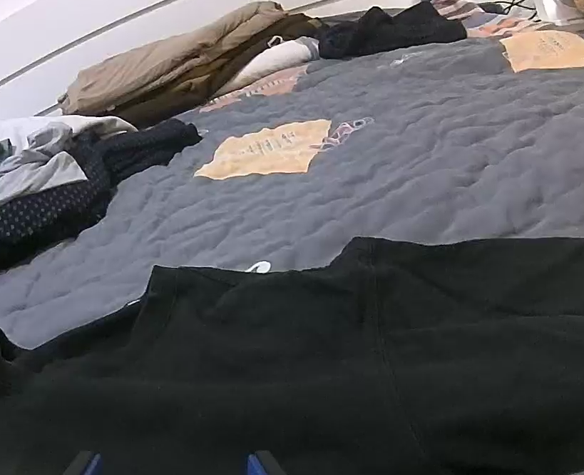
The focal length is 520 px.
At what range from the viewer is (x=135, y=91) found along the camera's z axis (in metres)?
1.256

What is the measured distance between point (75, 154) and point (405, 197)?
2.037ft

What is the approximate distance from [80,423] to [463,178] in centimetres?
37.7

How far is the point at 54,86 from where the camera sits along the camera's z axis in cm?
157.9

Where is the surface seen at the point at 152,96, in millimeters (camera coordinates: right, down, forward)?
(-333, -363, 1275)

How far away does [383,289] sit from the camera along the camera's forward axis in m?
0.325

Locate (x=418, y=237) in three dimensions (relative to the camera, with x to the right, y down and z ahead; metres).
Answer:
(0.098, -0.002, 0.407)

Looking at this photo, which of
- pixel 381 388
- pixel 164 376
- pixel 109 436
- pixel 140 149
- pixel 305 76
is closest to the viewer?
pixel 381 388

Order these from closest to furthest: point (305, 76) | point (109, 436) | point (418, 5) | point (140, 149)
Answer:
1. point (109, 436)
2. point (140, 149)
3. point (305, 76)
4. point (418, 5)

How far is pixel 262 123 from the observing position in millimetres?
908

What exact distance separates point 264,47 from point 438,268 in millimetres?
1180

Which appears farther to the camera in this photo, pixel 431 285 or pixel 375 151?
pixel 375 151

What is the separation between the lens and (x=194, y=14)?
1.544 metres

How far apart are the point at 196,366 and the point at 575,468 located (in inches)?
9.04

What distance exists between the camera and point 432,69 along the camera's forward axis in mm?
873

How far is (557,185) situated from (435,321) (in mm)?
212

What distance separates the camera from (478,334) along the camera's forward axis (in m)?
0.253

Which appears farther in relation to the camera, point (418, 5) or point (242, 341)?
point (418, 5)

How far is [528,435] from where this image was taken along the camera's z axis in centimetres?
19.7

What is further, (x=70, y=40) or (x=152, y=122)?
(x=70, y=40)

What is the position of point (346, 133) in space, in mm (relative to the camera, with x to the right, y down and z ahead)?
(77, -143, 720)

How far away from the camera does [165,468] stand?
0.255 metres

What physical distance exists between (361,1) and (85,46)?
0.882 metres
